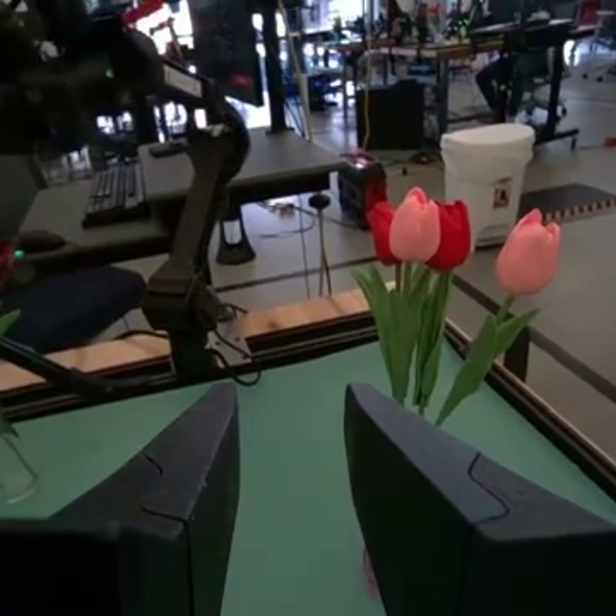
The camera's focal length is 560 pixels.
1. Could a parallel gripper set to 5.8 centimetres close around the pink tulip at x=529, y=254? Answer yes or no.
yes
